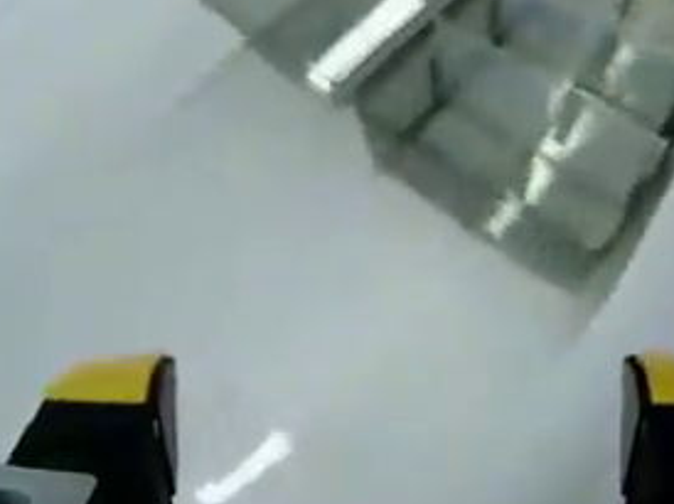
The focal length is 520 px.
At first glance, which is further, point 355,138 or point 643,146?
point 355,138

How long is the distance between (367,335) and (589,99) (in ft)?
0.42

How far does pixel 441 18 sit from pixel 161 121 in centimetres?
16.3

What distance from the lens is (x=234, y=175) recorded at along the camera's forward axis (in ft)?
0.83

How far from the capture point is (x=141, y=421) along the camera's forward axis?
0.283 ft

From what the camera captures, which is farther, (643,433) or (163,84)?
(163,84)

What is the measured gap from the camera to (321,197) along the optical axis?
24.2 cm

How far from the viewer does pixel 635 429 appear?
0.08m

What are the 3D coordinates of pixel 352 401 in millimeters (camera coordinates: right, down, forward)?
(5, 60, 204)

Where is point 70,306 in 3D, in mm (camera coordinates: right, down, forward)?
(-134, 33, 240)

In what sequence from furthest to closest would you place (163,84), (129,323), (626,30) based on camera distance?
1. (163,84)
2. (129,323)
3. (626,30)

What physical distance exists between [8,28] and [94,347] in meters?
0.31

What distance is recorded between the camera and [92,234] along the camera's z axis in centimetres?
25.4

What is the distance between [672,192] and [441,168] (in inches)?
4.83

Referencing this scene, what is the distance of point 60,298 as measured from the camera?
0.24m

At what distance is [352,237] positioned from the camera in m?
0.23

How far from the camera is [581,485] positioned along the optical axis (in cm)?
17.4

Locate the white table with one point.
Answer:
(75, 158)
